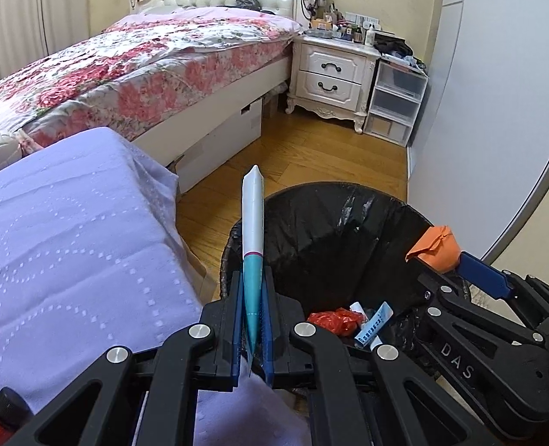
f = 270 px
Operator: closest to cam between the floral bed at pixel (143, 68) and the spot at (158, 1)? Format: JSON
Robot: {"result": "floral bed at pixel (143, 68)"}
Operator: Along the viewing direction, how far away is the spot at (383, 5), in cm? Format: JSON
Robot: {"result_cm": 125.7}
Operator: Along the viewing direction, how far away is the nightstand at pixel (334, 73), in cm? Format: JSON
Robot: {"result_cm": 139.2}
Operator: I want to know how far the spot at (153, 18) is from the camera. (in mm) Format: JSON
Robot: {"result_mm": 1413}
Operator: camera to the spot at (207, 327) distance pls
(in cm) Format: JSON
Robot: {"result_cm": 7.7}
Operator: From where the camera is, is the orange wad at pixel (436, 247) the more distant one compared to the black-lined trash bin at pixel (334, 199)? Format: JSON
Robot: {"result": false}
